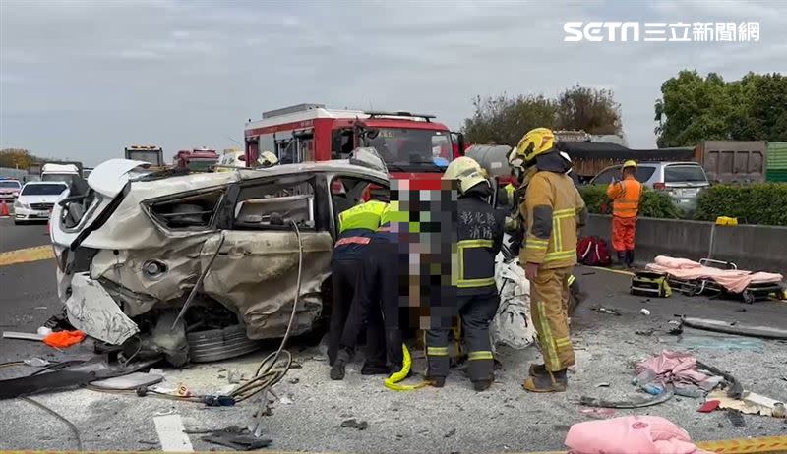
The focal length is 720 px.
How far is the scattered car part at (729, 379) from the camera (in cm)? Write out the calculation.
Edges: (699, 360), (740, 397)
Real size ≈ 37.6 cm
Size in the image = √((740 − 699)² + (397 − 360)²) = 55 px
Distance from the camera = focal length × real size ÷ size in the image = 720 × 37.6 ÷ 55 = 492.2 cm
